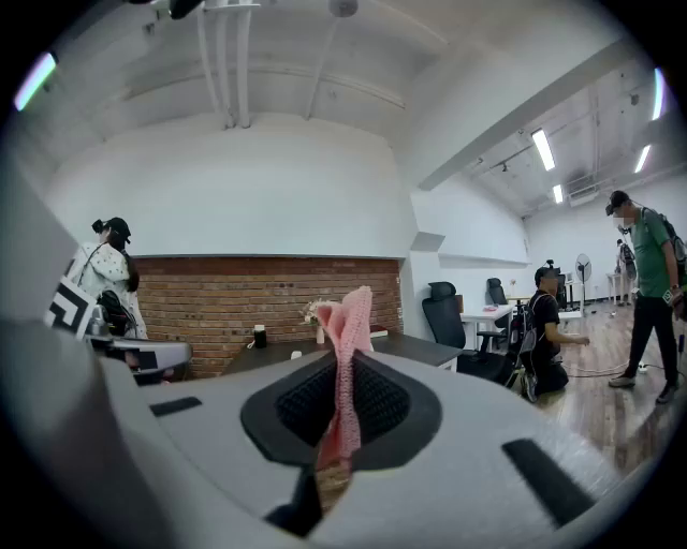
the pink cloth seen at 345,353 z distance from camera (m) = 0.10
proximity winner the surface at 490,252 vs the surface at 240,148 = surface at 240,148
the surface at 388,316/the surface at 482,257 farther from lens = surface at 482,257
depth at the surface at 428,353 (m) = 0.77
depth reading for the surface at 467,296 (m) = 2.01
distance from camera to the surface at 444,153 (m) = 1.08
